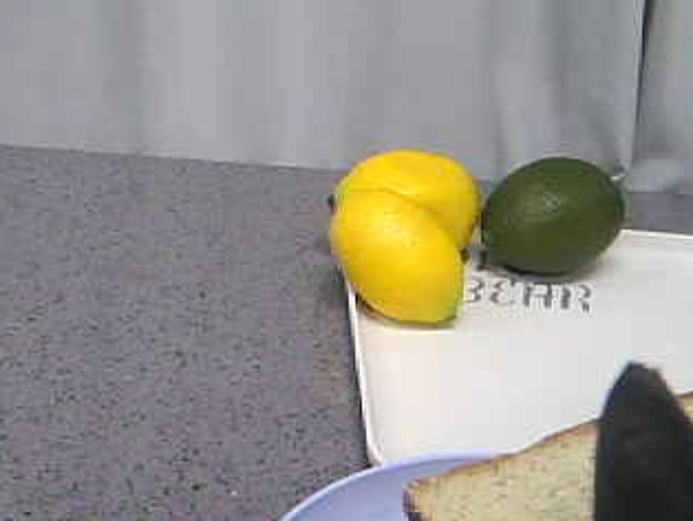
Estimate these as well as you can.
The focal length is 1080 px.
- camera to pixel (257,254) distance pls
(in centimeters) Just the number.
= 63.1
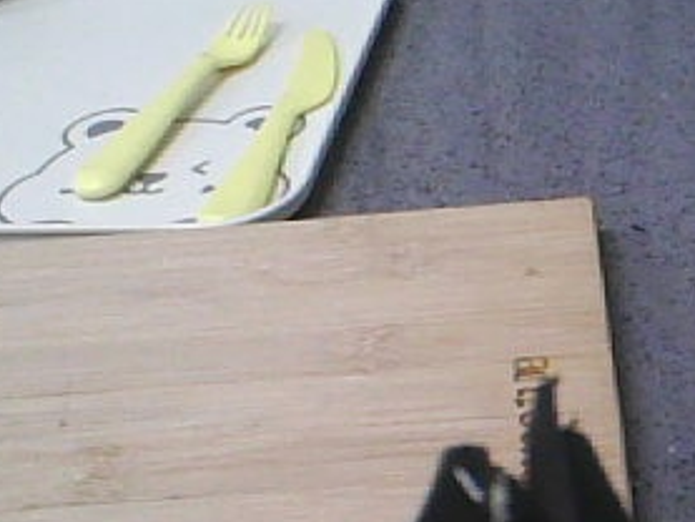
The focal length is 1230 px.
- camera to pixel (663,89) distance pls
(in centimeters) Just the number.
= 51.1
